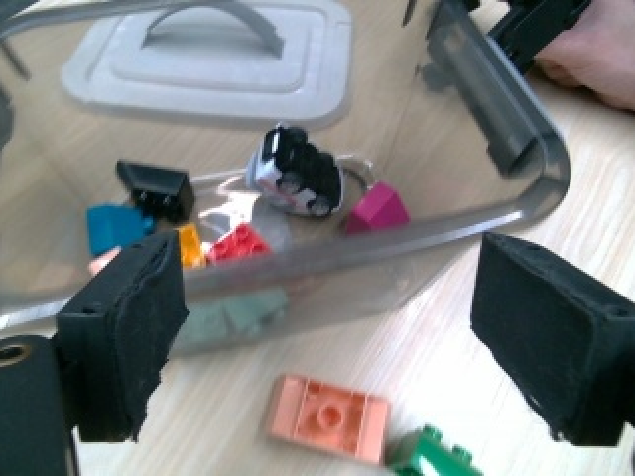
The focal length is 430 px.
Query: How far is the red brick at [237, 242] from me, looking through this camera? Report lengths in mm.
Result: about 265 millimeters
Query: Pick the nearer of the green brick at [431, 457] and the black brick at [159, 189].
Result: the green brick
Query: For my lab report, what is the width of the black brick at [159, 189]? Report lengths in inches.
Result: about 1.7 inches
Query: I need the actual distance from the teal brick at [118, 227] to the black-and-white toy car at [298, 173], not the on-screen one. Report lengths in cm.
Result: about 11.4 centimeters
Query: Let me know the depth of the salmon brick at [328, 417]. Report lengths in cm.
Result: about 22.3 centimeters
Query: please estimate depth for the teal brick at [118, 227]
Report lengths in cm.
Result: about 26.1 centimeters
